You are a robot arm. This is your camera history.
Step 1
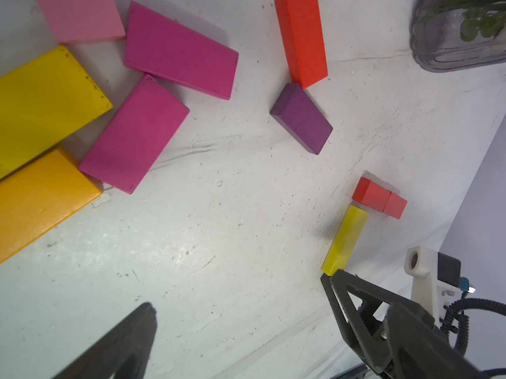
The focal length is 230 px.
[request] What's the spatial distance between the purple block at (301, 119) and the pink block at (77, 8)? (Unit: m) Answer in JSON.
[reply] {"value_m": 0.143}
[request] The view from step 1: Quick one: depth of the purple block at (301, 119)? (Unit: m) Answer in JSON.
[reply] {"value_m": 0.186}
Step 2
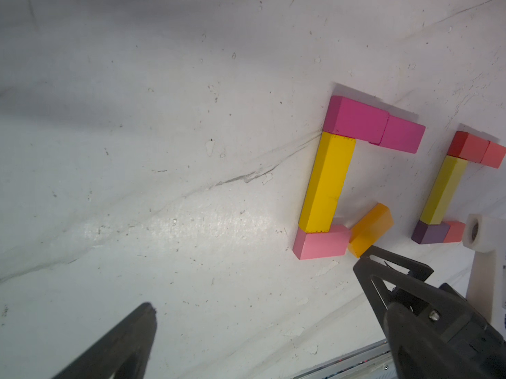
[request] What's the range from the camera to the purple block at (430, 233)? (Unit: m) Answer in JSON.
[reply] {"value_m": 0.300}
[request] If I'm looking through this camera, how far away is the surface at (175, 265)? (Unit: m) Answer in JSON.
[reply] {"value_m": 0.196}
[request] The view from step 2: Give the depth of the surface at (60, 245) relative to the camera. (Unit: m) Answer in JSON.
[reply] {"value_m": 0.162}
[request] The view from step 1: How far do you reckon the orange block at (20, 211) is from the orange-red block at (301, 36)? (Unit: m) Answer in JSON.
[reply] {"value_m": 0.191}
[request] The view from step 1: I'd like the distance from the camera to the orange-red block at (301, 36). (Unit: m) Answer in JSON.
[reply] {"value_m": 0.164}
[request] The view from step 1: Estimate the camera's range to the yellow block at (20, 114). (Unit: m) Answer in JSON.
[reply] {"value_m": 0.112}
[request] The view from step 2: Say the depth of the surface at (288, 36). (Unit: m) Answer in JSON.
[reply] {"value_m": 0.160}
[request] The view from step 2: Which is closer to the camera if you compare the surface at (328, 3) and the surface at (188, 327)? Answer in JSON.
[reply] {"value": "surface at (328, 3)"}
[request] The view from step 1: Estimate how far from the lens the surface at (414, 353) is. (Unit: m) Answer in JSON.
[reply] {"value_m": 0.074}
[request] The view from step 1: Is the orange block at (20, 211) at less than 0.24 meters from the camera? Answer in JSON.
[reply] {"value": true}
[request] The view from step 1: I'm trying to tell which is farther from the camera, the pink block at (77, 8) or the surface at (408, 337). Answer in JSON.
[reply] {"value": "pink block at (77, 8)"}
